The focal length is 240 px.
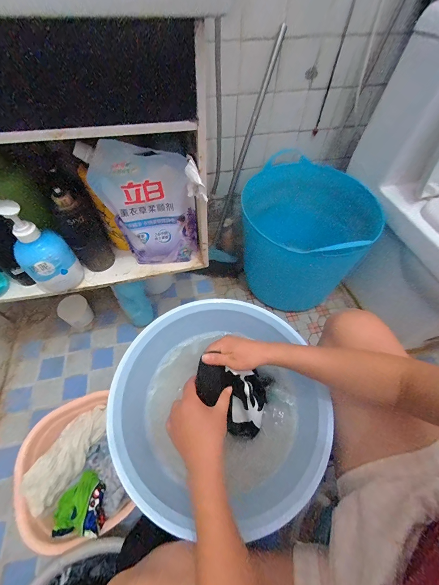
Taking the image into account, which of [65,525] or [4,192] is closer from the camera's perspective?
[4,192]

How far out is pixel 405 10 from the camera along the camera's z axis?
1.692 ft

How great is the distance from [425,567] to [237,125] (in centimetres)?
95.2

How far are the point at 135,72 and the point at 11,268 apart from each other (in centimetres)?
43.6

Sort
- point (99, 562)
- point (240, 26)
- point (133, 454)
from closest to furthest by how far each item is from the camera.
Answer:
point (133, 454) < point (99, 562) < point (240, 26)

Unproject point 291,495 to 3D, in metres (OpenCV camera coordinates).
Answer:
(0.113, 0.320, 0.381)

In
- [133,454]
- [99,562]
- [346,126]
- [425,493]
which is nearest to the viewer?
[425,493]

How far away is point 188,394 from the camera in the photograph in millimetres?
369

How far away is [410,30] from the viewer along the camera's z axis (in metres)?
0.56

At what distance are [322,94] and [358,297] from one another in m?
0.70

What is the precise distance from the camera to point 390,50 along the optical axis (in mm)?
596

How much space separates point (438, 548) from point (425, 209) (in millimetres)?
721

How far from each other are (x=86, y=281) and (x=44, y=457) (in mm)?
396

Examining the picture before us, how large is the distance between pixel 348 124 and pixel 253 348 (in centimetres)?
84.8

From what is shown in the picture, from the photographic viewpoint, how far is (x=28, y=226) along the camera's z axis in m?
0.42

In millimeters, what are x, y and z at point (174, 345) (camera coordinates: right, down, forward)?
(-108, 127, 579)

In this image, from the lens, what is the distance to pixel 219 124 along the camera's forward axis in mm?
676

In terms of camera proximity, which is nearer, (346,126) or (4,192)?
(4,192)

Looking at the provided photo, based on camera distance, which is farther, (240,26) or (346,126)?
(346,126)

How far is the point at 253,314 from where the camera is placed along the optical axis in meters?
0.55

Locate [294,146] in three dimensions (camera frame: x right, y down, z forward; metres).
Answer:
(0.259, -0.503, 0.831)

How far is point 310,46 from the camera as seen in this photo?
0.63 meters

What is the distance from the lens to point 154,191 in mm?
441
